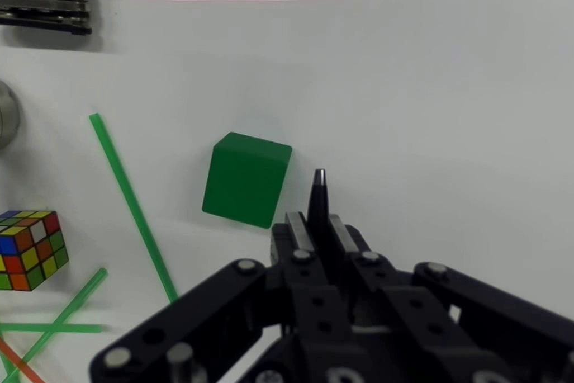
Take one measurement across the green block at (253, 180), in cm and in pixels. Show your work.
Real span ≈ 4.9 cm
Opposite edges: (209, 169), (281, 188)
Apparent span = √((281 − 209)² + (188 − 169)²) = 74 px
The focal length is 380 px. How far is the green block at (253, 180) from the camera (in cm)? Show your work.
Depth = focal length × real span ÷ apparent span = 380 × 4.9 ÷ 74 = 25.2 cm
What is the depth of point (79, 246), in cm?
36.4
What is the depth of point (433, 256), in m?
0.297
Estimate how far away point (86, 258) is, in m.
0.367
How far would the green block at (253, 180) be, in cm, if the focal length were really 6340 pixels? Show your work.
Depth = focal length × real span ÷ apparent span = 6340 × 4.9 ÷ 74 = 419.8 cm
